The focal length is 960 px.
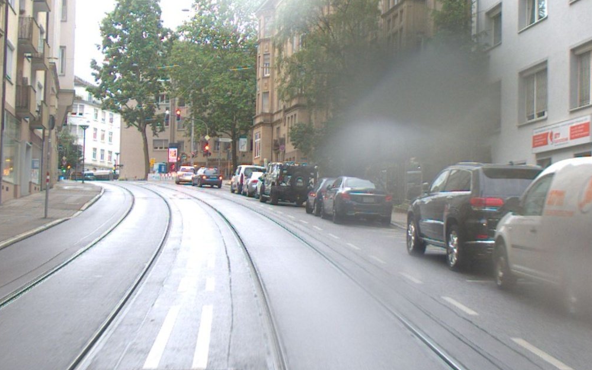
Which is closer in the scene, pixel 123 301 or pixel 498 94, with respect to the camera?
pixel 123 301

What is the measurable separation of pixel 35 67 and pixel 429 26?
61.0 ft

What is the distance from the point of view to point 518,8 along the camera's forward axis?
3447 centimetres

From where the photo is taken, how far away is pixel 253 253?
60.7 feet

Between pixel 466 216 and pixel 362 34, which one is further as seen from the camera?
pixel 362 34

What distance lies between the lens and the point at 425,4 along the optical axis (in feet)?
154

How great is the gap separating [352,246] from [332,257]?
3356 millimetres

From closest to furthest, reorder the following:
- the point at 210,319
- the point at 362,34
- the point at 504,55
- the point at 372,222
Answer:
the point at 210,319 < the point at 372,222 < the point at 504,55 < the point at 362,34

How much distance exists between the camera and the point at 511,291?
13353 mm

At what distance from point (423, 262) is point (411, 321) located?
693 cm

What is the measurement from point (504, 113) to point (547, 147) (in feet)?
15.7

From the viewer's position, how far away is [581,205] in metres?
11.1

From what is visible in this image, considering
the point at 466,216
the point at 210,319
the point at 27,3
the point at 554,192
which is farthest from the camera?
the point at 27,3

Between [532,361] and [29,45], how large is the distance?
3348 cm

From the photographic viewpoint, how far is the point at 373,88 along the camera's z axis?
190 feet

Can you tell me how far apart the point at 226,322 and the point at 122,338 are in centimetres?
136

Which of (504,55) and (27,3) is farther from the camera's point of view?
(27,3)

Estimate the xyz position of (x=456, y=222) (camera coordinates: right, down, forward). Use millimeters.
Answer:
(2772, 615, 16446)

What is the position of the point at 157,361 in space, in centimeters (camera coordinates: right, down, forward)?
(-120, 145, 832)

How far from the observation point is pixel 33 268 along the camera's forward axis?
53.9ft

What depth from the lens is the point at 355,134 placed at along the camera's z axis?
53.5m

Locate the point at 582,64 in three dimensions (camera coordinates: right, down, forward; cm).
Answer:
(892, -358, 2953)

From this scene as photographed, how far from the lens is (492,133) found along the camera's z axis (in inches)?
1462
